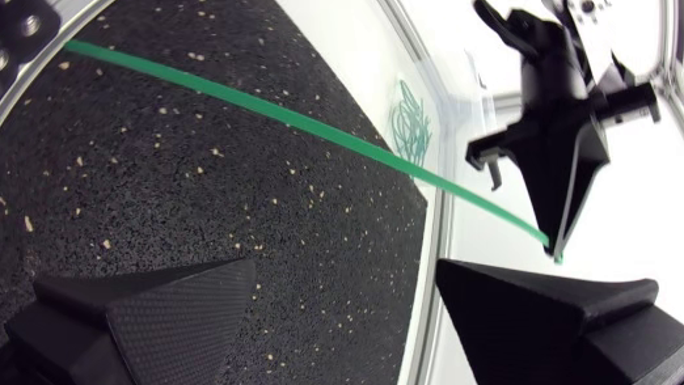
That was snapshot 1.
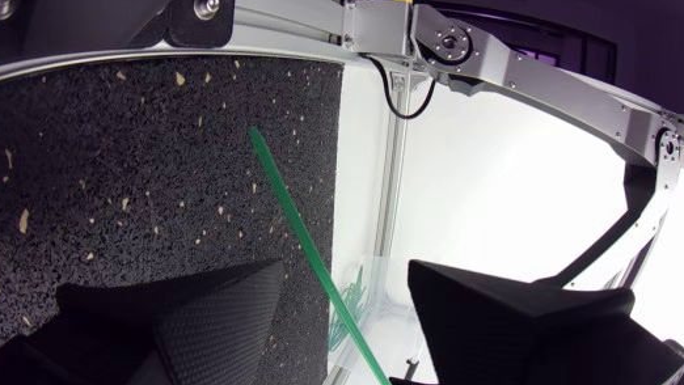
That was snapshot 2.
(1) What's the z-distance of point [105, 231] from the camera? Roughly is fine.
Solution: That's 0.11 metres.
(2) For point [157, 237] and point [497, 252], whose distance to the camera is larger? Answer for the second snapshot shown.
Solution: Point [497, 252] sits farther back.
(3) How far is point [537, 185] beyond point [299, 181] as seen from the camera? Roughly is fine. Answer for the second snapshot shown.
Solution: 0.33 metres farther.
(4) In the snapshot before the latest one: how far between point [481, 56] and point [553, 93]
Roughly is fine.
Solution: About 0.64 metres, straight-line.
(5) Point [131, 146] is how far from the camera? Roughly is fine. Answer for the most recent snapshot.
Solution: About 0.12 metres from the camera.
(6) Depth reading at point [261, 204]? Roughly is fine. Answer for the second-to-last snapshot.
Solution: Close to 0.27 metres.
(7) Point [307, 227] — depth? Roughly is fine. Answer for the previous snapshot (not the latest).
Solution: The depth is 0.31 metres.
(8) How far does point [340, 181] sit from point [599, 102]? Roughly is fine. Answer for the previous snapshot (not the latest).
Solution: Straight line: 0.29 metres.
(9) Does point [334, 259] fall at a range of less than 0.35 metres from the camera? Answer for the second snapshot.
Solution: No.
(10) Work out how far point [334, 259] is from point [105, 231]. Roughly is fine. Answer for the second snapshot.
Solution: About 0.40 metres.
